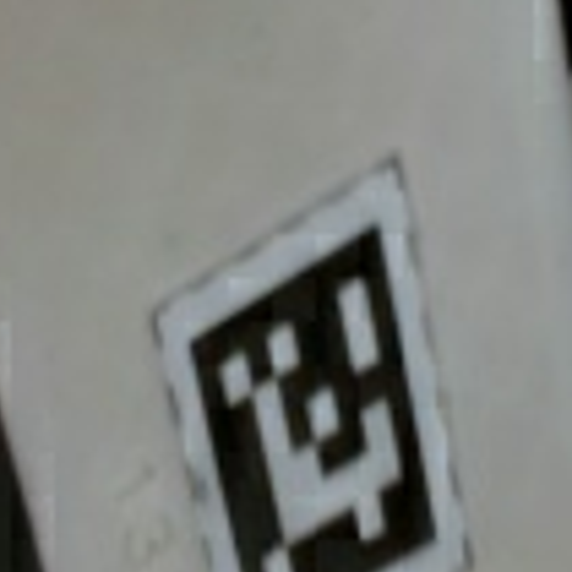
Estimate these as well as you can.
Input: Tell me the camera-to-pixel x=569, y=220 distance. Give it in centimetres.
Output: 8.2
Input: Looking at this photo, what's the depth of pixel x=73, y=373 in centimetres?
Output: 8.4
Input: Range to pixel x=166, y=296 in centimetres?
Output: 8.3
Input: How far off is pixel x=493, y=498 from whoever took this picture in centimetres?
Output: 8.6
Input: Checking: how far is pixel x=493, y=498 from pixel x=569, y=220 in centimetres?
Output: 1.7
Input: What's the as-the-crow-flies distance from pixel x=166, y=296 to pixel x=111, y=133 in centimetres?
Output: 1.0
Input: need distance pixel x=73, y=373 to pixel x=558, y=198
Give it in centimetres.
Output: 4.8
